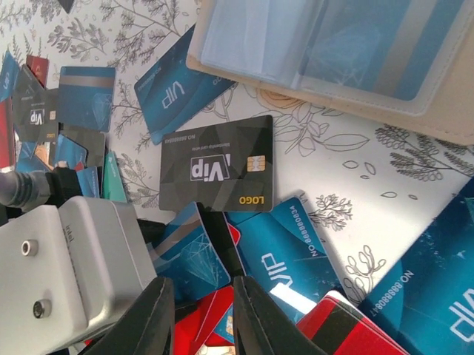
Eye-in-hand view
Which way must you shift to be aligned with the blue card near 175,89: left or right? Answer in a sentence.
=> The blue card near 175,89 lies to the gripper's left.
what's the forward distance to the black card near 216,157 from the fingertips along the gripper's pointing direction
Round it. Answer in a sentence.
=> Depth-wise, along the approach, the black card near 216,157 lies in front of the fingers by 11 centimetres.
how far in front of the tool tip is the blue card near 175,89, along the approach
Round it. Answer in a sentence.
=> Along the tool axis, the blue card near 175,89 sits beyond the tool tip by 15 centimetres.
